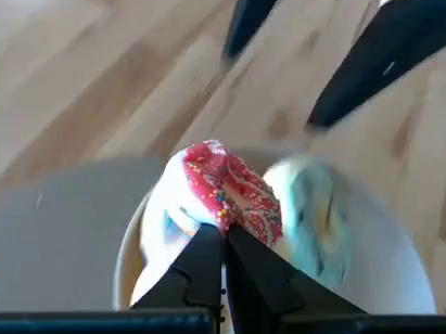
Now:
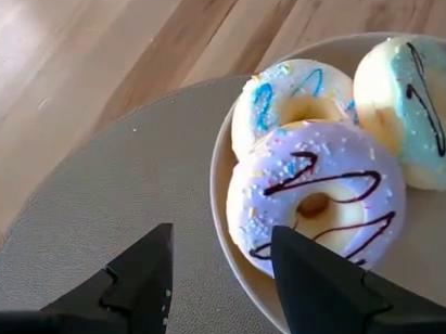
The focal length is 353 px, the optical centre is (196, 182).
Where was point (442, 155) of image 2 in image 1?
[320, 274]
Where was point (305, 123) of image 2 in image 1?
hidden
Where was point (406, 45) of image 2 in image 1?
[301, 173]
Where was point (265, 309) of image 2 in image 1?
out of view
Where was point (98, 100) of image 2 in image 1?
[0, 156]
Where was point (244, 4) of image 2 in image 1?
[167, 86]
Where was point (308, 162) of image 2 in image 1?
hidden
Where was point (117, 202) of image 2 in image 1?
[7, 277]
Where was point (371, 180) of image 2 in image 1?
hidden
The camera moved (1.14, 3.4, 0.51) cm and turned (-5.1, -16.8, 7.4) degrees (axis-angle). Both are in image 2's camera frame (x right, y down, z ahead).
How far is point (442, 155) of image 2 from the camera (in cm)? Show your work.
In image 1: (320, 274)
Lens distortion: small
With the camera's turn undone = (320, 274) rotated by (5.1, 16.8, -7.4) degrees = (461, 227)
Disparity in y = 227 − 155 = 72 px
Pixels from centre = 227 − 182 = 45 px
Depth = (focal length × move down − pixels from centre × move ahead) / disparity = (353 × 3.4 − 45 × 0.51) / 72 = (1200.2 − 22.95) / 72 = 1177.25 / 72 = 16.4 cm
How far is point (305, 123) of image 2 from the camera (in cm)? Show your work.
In image 1: hidden, so can't triangulate
Estimated depth ≈ 15.7 cm
